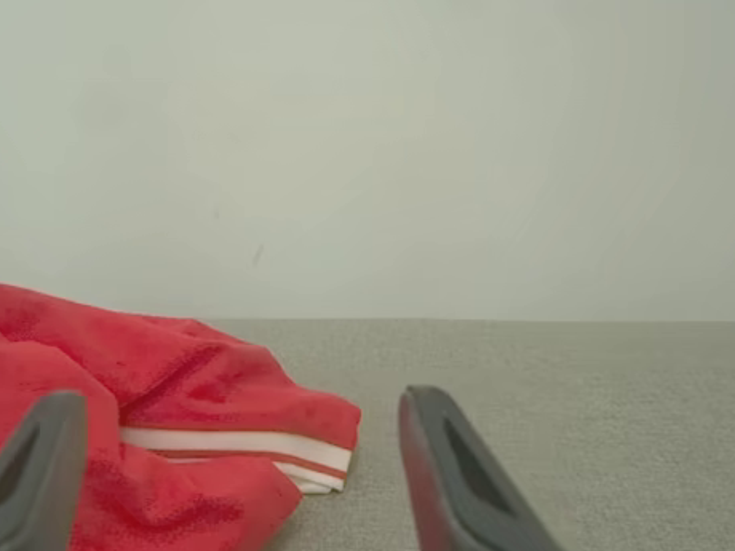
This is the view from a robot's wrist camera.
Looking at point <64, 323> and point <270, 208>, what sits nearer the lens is point <64, 323>.
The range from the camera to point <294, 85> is 64.5 cm.
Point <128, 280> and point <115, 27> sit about 20.9 cm from each other.
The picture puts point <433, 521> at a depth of 9.1 cm.
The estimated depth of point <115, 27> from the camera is 63.9 cm.
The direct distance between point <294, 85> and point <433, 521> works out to 58.6 cm.
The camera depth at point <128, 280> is 69.9 cm.
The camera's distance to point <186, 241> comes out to 68.6 cm.
